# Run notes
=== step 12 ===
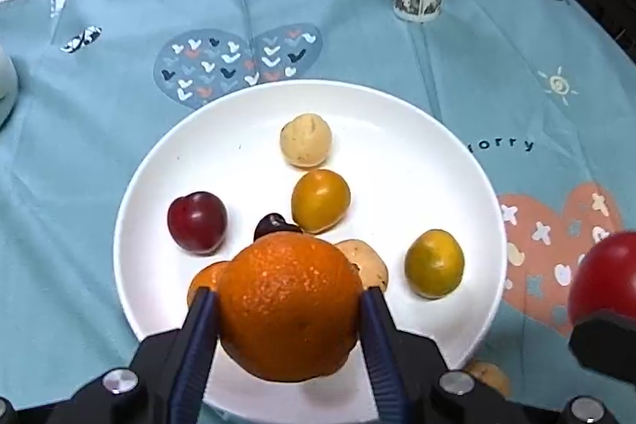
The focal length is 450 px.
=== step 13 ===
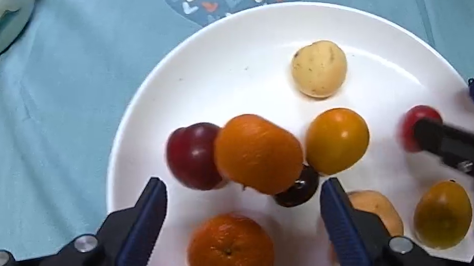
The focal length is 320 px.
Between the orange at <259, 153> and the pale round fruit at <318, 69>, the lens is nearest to the orange.
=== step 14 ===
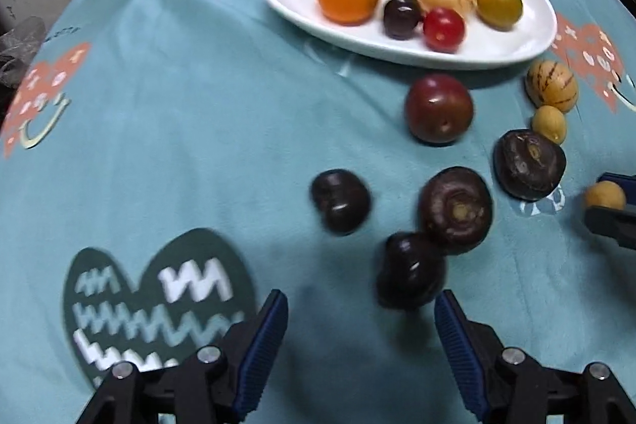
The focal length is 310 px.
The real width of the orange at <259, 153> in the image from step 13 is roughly 43 millimeters.
